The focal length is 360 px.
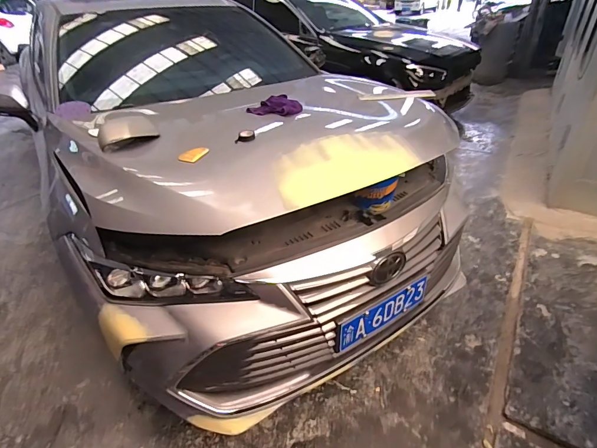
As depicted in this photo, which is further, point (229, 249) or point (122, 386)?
point (122, 386)

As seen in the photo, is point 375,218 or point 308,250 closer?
point 308,250

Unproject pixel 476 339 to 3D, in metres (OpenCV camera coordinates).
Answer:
(0.886, 0.577, 1.800)

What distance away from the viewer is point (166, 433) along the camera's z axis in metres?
1.483

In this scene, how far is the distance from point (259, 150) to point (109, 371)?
133.7 cm

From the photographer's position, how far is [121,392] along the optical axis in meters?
1.632

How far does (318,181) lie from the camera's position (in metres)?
1.100

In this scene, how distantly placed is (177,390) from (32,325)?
4.523ft

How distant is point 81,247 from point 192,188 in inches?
17.98

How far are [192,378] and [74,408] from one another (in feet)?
2.782

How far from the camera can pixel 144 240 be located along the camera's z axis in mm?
1155

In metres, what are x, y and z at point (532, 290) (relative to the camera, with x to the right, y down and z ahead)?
(1.333, 0.377, 2.055)

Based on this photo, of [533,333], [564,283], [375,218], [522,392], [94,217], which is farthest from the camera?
[564,283]

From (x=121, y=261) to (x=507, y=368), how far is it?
170.9cm

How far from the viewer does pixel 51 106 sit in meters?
1.749

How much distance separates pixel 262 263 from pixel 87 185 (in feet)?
2.650

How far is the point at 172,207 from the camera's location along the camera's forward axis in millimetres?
1046

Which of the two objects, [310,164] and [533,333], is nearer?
[310,164]

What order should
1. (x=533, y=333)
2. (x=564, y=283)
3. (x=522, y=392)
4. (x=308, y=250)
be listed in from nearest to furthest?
(x=308, y=250)
(x=522, y=392)
(x=533, y=333)
(x=564, y=283)

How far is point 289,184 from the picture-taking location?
1067mm

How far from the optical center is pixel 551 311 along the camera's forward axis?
1.931 metres

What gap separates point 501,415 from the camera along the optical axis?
150.8 cm

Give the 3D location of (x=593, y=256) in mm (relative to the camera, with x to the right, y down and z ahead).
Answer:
(1837, 200, 2254)
